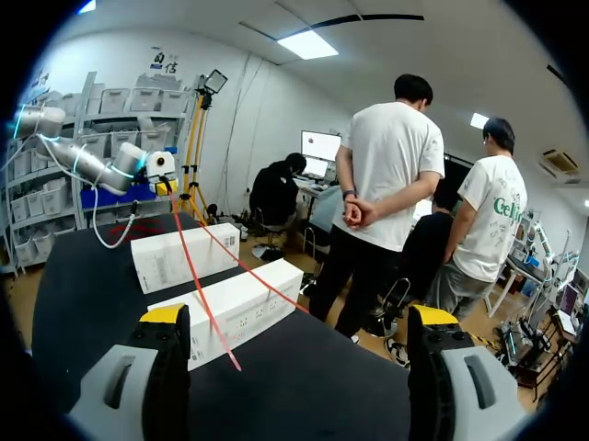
Order point (143, 155) and point (191, 367) by distance to the camera: which is closest?

Point (191, 367).

How far away does the blocks at (235, 308) sit from the point where this was shot (m)?

0.25 meters.

Find the depth of point (393, 166). Report lengths in m.

0.68 meters.

which one closer to camera, point (214, 311) or point (396, 234)?

Point (214, 311).

Which is nearer to us in this shot, point (308, 134) or point (283, 356)?

Point (283, 356).

Report the point-to-point distance between point (143, 155) and the blocks at (235, 308). Report lengths in m.

0.60 meters.

